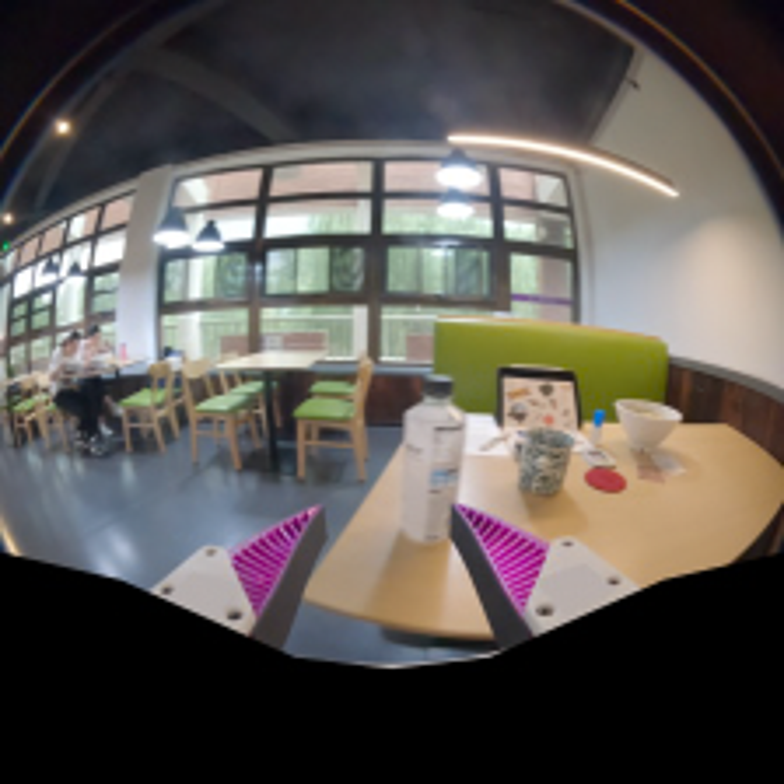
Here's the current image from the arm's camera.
1. Would a 4 centimeters slot accommodate the pale bottle widthwise? (Y/N)
N
2. What's the distance from my viewpoint to the pale bottle?
32.4 centimeters
3. How far into the scene is the white cup, counting from the camera?
50.0 centimeters
